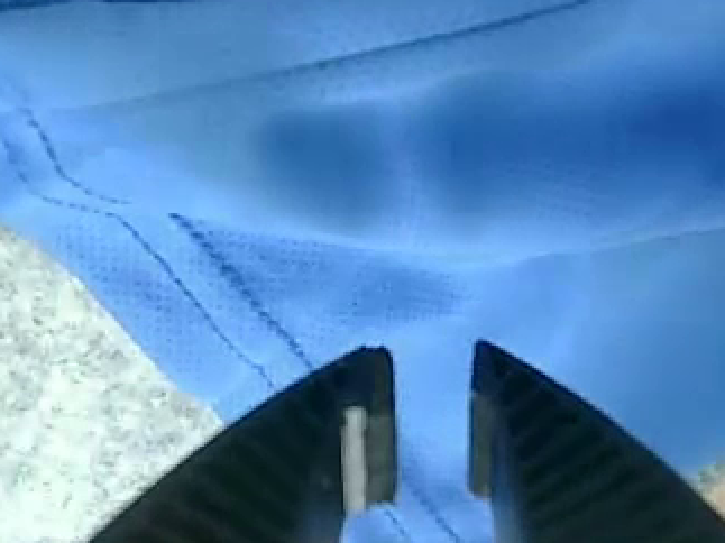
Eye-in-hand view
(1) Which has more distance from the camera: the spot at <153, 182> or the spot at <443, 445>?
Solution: The spot at <443, 445> is farther.
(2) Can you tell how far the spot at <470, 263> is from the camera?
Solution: It's roughly 16.9 cm from the lens.
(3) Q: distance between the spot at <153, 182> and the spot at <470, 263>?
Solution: It comes to 5.3 cm.
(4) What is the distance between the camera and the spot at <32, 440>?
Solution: Around 19.1 cm.
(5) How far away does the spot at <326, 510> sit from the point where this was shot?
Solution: Depth: 11.3 cm.
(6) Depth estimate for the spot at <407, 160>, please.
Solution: 15.2 cm from the camera.
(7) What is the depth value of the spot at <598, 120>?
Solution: 15.3 cm from the camera.
